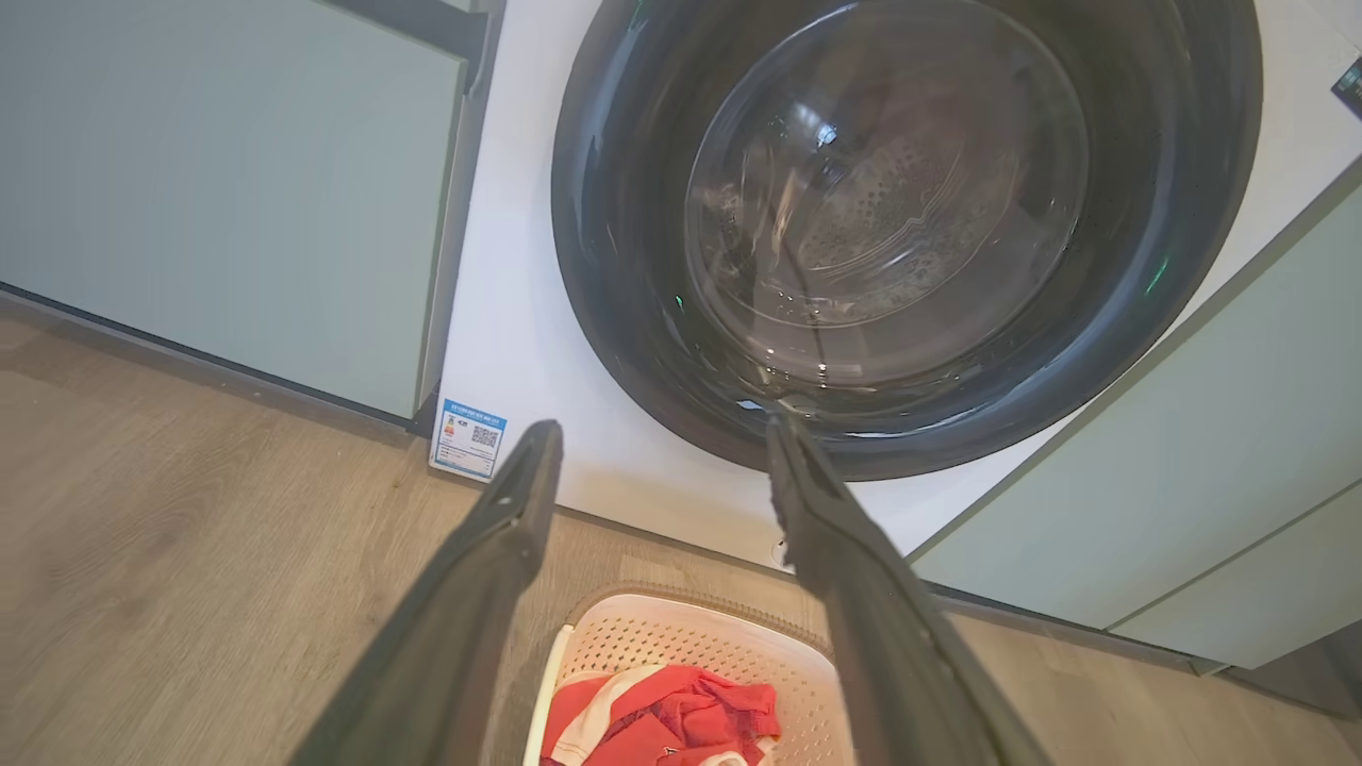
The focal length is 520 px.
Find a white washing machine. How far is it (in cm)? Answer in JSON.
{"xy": [593, 205], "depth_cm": 38.2}
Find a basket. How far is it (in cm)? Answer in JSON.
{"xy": [635, 629], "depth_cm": 50.0}
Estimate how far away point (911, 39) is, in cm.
33.6
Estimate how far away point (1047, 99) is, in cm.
33.9
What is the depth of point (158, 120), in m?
0.389
